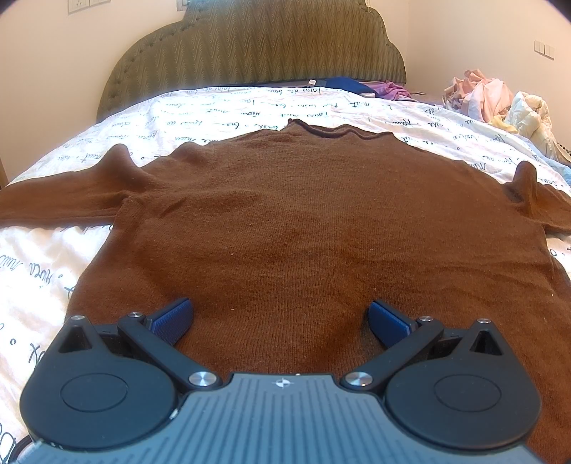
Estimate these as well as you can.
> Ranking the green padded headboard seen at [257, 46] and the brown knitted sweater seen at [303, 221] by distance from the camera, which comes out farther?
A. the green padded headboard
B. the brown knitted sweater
A. the green padded headboard
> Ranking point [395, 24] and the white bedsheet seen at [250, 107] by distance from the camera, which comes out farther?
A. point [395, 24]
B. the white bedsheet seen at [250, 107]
A. point [395, 24]
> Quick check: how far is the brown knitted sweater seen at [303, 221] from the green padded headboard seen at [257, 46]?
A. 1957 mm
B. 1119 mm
B. 1119 mm
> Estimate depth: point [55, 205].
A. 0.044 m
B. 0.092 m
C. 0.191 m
C. 0.191 m
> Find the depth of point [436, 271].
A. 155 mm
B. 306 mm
A. 155 mm
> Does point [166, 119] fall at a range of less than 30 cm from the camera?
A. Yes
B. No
B. No
